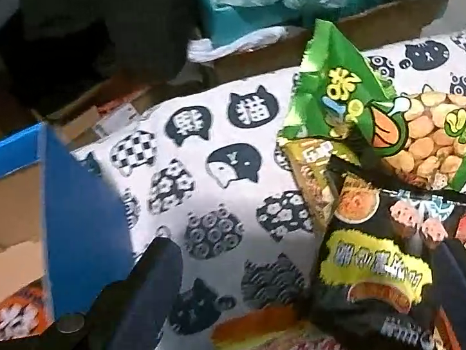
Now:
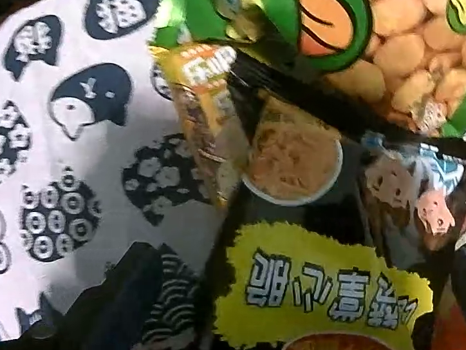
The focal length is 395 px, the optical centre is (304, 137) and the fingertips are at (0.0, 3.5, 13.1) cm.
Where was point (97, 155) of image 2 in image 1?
[240, 199]
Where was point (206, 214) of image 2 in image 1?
[309, 237]
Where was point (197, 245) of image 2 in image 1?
[302, 254]
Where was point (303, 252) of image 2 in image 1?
[360, 242]
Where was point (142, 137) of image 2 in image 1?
[269, 191]
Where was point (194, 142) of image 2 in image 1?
[310, 193]
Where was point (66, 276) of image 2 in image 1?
[217, 267]
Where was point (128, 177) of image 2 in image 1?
[260, 213]
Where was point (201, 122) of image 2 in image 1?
[314, 183]
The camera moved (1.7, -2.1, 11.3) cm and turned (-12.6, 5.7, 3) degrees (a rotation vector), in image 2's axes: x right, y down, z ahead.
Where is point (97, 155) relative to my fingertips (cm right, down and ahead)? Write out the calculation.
In image 1: (240, 199)
Lens distortion: too large to triangulate
Depth ≈ 14.7 cm
Right of the camera ≈ -8.5 cm
Down from the camera ≈ 0.8 cm
Offset = (right, down, depth) - fingertips = (-8.5, 0.8, 14.7) - (0.0, 3.5, 13.1) = (-8.5, -2.7, 1.6) cm
Between the fingers? no
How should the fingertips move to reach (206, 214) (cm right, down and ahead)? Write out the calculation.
In image 1: (309, 237)
Lens distortion: small
Corrected for the turn = (309, 237) rotated by (12.6, -5.7, -3) degrees = (273, 149)
Disparity in x = 273 - 206 = 67 px
Pixels from centre = 273 - 304 = -31 px
Depth = (focal length × move right - pixels from centre × move ahead) / disparity = (395 × 1.7 - (-31) × 11.3) / 67 = (671.5 - (-350.3)) / 67 = 1021.8 / 67 = 15.3 cm
Right of the camera ≈ -3.9 cm
Down from the camera ≈ 3.1 cm
Offset = (right, down, depth) - fingertips = (-3.9, 3.1, 15.3) - (0.0, 3.5, 13.1) = (-3.9, -0.4, 2.2) cm
Between the fingers? no
